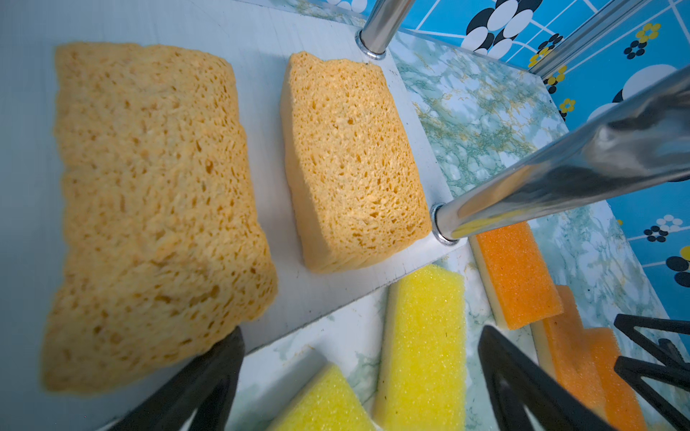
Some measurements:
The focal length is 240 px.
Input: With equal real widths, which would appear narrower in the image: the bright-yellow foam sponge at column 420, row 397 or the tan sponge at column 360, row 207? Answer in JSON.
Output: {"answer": "the bright-yellow foam sponge"}
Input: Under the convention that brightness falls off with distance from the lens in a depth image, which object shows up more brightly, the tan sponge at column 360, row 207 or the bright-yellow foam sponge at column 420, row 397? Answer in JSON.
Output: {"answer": "the tan sponge"}
